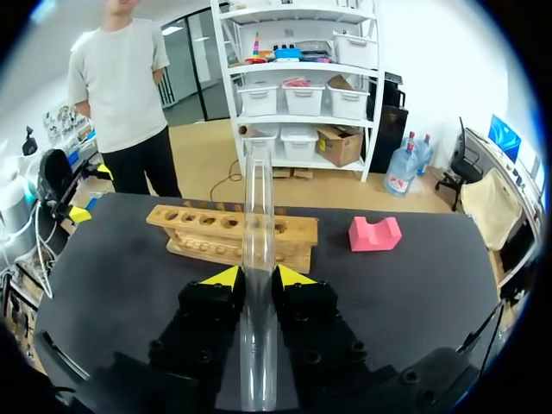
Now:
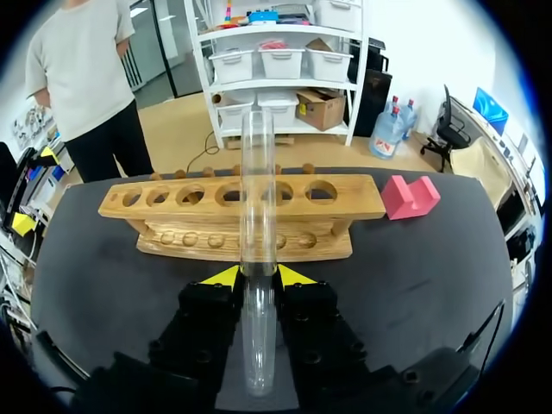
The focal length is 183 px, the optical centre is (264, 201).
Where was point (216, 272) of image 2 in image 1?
[217, 272]
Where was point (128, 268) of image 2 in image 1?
[157, 261]
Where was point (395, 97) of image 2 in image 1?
[412, 133]
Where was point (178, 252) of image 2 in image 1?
[196, 254]
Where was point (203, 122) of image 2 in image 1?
[229, 150]
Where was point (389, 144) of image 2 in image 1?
[402, 181]
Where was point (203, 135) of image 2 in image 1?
[228, 162]
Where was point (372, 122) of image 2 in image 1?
[387, 159]
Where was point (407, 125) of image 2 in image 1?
[422, 161]
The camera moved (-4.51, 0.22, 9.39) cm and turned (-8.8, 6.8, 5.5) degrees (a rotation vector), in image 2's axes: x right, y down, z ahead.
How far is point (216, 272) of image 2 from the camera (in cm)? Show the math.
In image 1: (217, 272)
Lens distortion: too large to triangulate
Depth ≈ 16.8 cm
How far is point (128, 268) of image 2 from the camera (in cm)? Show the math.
In image 1: (157, 261)
Lens distortion: too large to triangulate
Depth ≈ 16.8 cm
